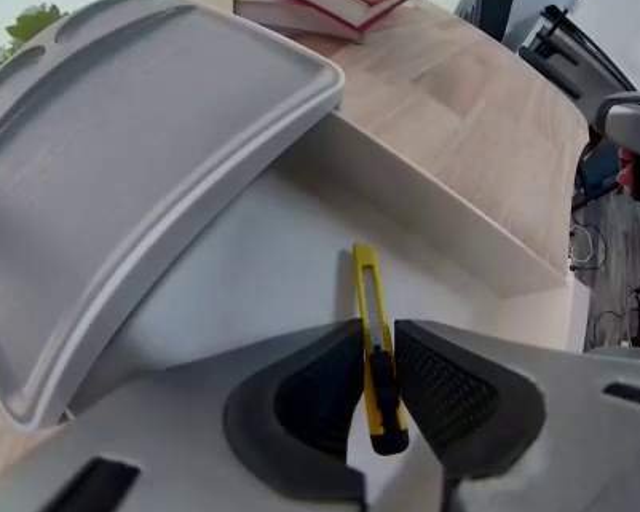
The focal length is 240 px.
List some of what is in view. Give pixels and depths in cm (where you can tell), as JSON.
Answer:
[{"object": "yellow utility knife", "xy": [367, 316], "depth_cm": 12.0}, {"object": "grey lid", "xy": [131, 142]}, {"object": "white box", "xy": [455, 212], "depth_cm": 10.5}]

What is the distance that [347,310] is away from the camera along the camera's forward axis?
0.434 feet

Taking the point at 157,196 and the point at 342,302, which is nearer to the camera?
the point at 157,196

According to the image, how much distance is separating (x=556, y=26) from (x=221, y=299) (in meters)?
2.076

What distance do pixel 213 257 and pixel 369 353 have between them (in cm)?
9.4

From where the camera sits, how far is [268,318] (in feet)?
0.420

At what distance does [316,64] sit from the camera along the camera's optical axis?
0.095 metres

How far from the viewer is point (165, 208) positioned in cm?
6.9

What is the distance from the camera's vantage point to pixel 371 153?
10.8 centimetres

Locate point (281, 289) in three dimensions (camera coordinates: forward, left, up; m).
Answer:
(0.132, 0.020, -0.018)

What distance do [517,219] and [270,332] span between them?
0.224m

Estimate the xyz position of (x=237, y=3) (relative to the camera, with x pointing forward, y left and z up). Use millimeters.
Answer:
(189, 118, 283)

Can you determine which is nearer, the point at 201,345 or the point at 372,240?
the point at 201,345

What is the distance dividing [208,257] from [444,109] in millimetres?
261

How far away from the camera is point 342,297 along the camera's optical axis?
0.440ft

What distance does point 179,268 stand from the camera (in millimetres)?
128

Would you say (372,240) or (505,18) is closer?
(372,240)

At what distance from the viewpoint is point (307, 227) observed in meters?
0.141
